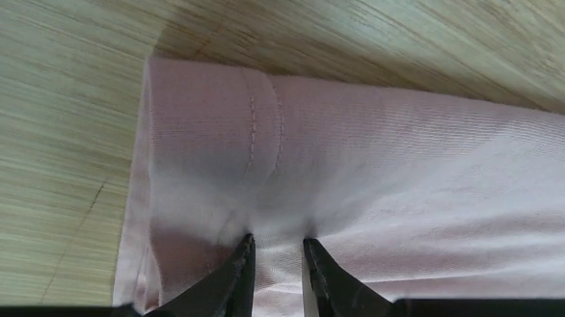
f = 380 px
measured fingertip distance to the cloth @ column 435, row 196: 6cm.
